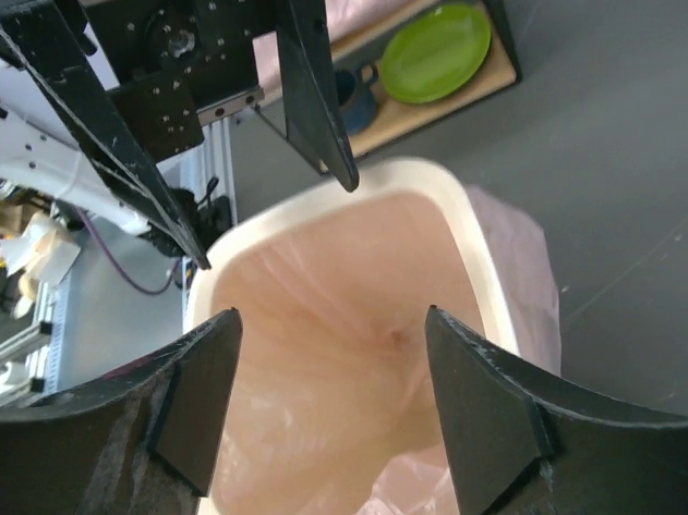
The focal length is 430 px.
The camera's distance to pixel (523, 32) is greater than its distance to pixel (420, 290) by 151 mm.
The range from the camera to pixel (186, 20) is 206 mm.
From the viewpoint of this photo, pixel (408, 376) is 430 mm away.
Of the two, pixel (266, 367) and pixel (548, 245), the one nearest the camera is pixel (266, 367).
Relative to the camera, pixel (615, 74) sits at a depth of 476 mm.
